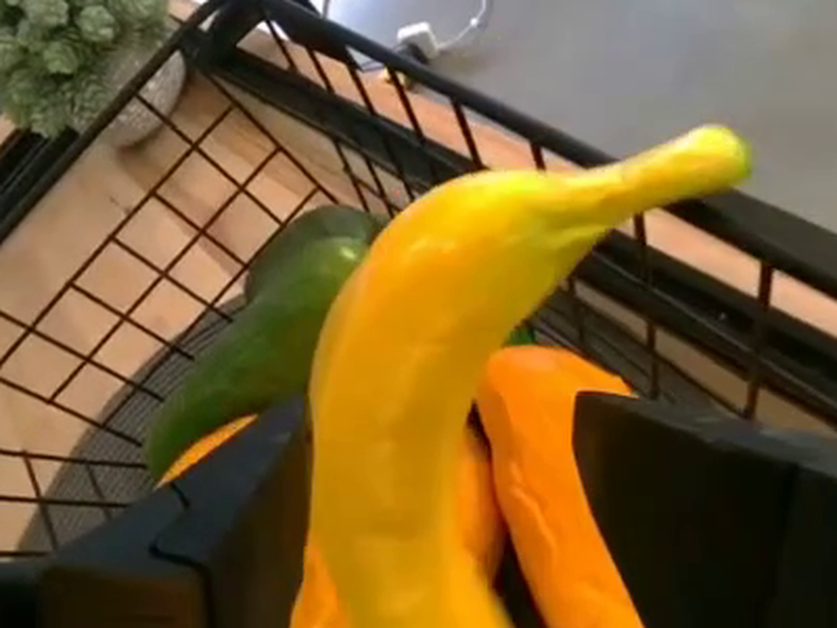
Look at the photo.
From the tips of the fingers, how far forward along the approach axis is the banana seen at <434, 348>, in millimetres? That'd be 24 millimetres.
